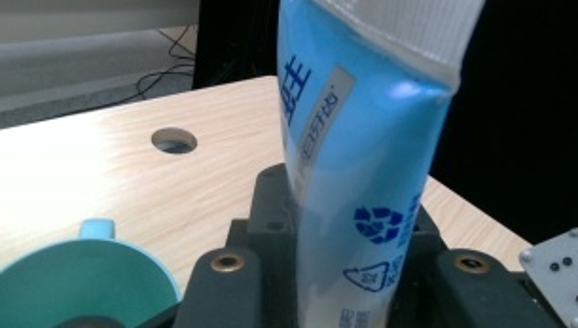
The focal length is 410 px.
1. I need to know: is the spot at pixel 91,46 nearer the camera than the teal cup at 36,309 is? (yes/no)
no
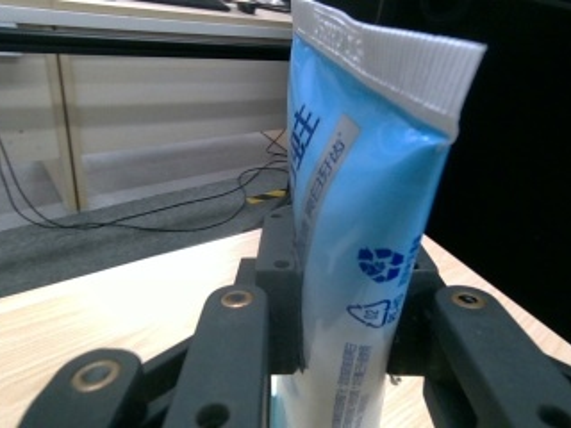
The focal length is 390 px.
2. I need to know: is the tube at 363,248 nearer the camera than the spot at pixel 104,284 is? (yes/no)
yes
